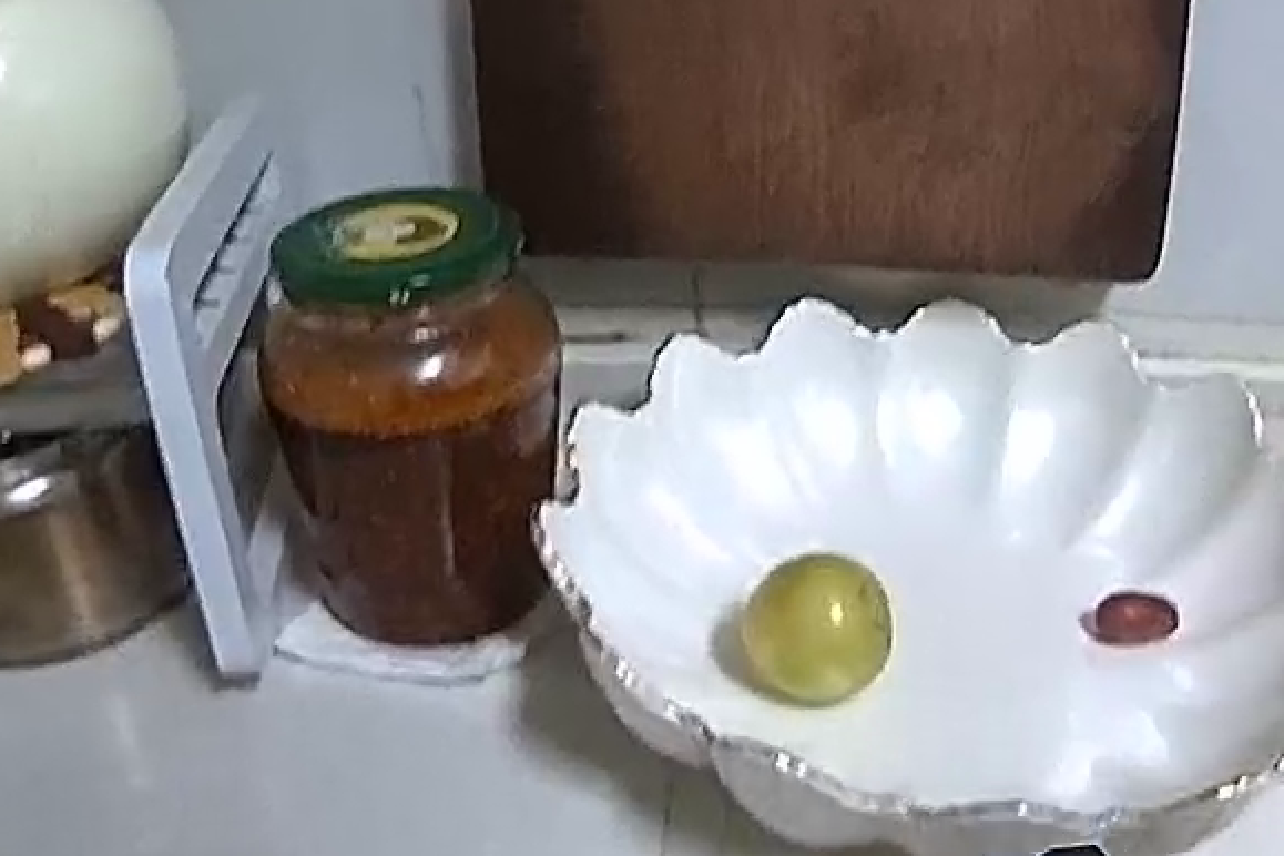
- In the real world, how wide is the green round fruit seen at (812,628)?
- My estimate is 4.9 cm.
- In the real world, how wide is the sauce jar seen at (404,327)?
- My estimate is 9.3 cm.
- What is the real-world size of the sauce jar seen at (404,327) at its longest?
- 15.7 cm, roughly.
